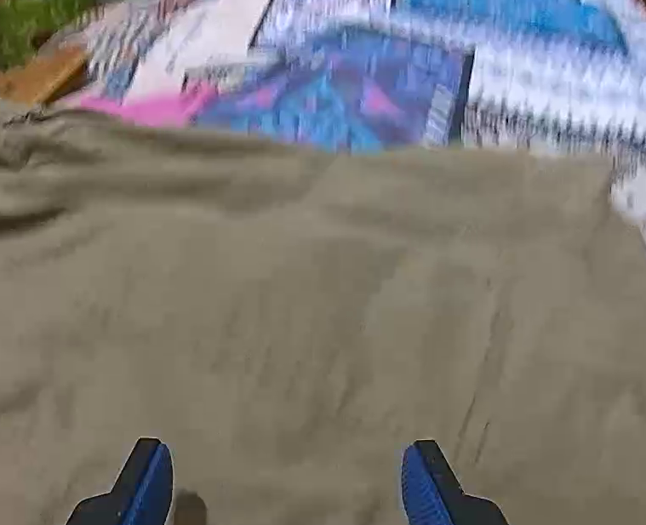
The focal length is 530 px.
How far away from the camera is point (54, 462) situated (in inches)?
5.32

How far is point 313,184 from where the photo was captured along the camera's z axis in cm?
27.0

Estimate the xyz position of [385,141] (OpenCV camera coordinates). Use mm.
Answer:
(43, -84, 354)

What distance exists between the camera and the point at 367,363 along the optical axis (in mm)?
181

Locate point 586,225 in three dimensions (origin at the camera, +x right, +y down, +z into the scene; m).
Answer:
(0.147, -0.024, 0.267)

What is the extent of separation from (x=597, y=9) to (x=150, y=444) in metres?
0.569

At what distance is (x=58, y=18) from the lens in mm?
1489

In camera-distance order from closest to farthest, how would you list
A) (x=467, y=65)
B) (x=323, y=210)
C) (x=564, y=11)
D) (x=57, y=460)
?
(x=57, y=460)
(x=323, y=210)
(x=467, y=65)
(x=564, y=11)

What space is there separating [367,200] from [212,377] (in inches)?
5.19

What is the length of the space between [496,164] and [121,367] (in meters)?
0.237

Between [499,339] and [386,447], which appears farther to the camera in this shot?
[499,339]

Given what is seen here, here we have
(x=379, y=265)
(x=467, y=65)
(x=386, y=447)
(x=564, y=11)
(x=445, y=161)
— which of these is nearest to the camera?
(x=386, y=447)

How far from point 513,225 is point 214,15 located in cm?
59.1

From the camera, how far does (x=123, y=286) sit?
0.616 ft

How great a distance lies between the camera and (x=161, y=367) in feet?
0.549

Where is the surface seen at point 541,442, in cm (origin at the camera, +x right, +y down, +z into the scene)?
(7.6, 5.9, 16.1)

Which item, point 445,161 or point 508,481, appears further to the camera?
point 445,161

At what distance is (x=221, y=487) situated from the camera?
14.1 cm

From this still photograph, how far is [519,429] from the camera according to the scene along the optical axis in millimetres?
165

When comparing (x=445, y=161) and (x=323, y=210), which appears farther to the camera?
(x=445, y=161)

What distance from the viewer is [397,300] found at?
0.669ft

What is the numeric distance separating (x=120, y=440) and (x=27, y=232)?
0.370ft

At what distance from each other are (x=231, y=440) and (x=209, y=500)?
0.070ft
